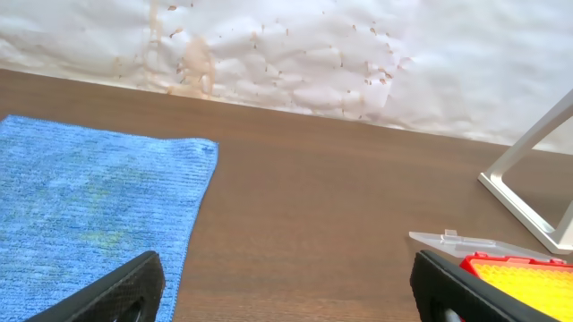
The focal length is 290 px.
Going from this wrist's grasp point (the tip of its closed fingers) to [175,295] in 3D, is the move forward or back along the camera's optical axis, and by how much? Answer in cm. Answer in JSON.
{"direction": "forward", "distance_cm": 14.6}

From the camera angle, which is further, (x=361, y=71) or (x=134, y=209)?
(x=361, y=71)

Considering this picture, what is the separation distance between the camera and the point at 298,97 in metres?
0.602

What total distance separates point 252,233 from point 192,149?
0.543ft

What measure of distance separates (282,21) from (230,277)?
450 mm

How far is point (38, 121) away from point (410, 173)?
1.904 feet

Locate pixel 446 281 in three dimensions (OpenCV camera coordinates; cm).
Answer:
(4.3, 3.1, 7.4)

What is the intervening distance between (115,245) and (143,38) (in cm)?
41.3

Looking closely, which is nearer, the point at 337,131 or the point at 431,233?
the point at 431,233

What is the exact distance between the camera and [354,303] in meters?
0.269

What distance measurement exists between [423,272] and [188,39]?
0.561 metres

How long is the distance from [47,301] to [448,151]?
0.653m

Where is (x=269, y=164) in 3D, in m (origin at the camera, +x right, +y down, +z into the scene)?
(-0.017, 0.003, 0.438)

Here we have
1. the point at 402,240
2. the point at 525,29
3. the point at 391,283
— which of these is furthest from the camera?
the point at 525,29

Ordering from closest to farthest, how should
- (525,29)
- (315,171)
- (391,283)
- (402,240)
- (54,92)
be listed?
(391,283) < (402,240) < (315,171) < (54,92) < (525,29)

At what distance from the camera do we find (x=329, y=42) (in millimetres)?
548

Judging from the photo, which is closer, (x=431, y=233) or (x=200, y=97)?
(x=431, y=233)

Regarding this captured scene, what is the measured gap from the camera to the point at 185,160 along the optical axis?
397 millimetres

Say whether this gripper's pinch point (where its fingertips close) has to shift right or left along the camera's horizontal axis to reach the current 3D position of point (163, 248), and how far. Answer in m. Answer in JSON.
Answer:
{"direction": "left", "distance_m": 0.112}

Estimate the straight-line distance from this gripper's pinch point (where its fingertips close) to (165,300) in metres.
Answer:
0.187

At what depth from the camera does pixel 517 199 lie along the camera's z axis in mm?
447

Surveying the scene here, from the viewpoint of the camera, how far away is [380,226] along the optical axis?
1.198 feet

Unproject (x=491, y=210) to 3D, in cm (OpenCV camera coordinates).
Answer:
(32.3, 7.4, 43.8)

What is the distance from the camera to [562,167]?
0.625 metres

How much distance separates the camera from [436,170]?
51.6 cm

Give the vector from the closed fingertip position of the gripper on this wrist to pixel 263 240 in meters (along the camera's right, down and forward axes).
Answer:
(-0.018, 0.048, 0.216)

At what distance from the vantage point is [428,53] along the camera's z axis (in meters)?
0.568
